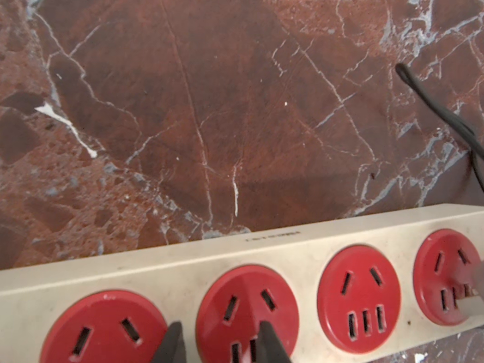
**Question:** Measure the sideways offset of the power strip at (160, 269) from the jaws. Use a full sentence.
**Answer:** Seen from the wrist camera, the power strip at (160, 269) is offset from the fingertips by 18 mm left.

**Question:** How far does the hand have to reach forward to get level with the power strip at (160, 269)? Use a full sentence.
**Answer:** Along the tool axis, the power strip at (160, 269) sits beyond the tool tip by 10 mm.

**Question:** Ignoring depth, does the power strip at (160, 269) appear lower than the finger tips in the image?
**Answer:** No.

